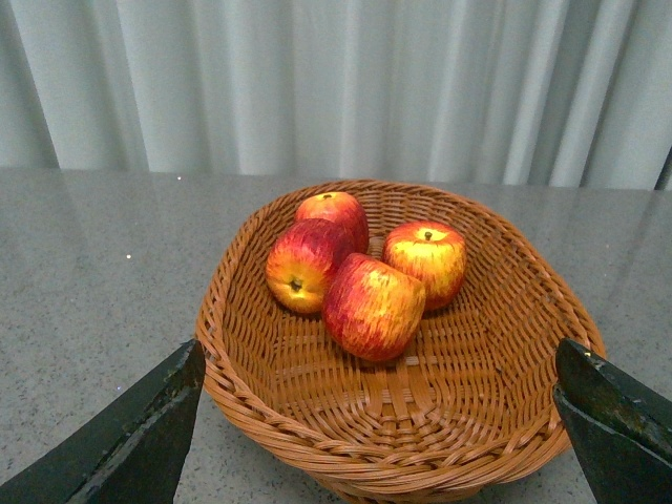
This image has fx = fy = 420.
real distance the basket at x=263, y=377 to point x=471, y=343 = 6.1 in
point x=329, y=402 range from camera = 10.2 in
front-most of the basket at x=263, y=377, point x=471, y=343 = the basket at x=263, y=377
